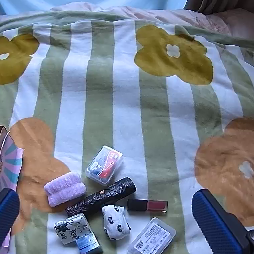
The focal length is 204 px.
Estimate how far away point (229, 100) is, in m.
0.465
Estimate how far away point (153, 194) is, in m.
0.410
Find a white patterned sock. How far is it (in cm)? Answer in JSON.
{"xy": [115, 222], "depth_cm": 35.2}
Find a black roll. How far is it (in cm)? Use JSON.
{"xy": [101, 196], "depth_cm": 39.3}
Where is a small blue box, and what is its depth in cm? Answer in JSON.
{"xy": [88, 244], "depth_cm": 33.3}
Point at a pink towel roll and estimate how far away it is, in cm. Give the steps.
Location: (65, 190)
Edge pixels: (59, 176), (69, 201)
Span in pixels = sqrt((69 - 59)**2 + (201 - 176)**2) = 27 px
Physical span ~ 5.2 cm
Distance from the camera = focal length * physical span / span in pixels = 204 * 5.2 / 27 = 39.3 cm
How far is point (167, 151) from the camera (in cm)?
45.5
